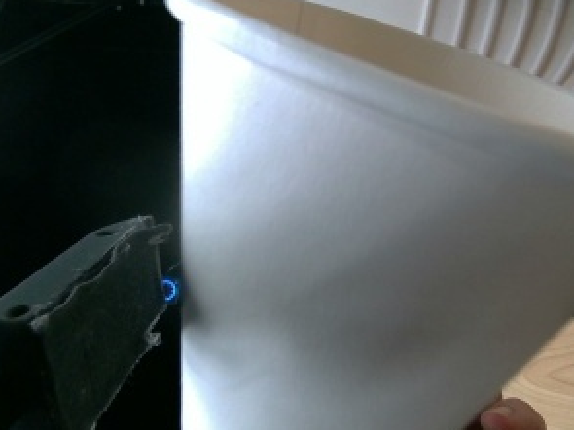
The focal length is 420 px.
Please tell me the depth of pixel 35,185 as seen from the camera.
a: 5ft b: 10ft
a
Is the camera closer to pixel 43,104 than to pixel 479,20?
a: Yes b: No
b
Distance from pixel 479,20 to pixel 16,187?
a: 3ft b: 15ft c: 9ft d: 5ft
d
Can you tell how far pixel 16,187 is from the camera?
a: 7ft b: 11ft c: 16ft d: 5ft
d
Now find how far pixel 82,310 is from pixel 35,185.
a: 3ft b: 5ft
b
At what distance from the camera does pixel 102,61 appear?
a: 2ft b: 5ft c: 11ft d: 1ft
b
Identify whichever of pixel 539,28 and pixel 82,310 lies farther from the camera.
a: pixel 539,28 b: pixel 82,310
a
